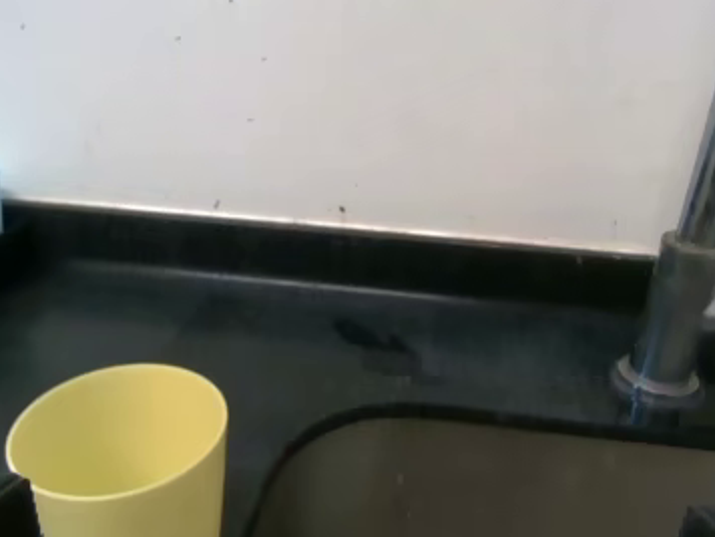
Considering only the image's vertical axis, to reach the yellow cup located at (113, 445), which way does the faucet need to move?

down

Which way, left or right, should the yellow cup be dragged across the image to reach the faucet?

right

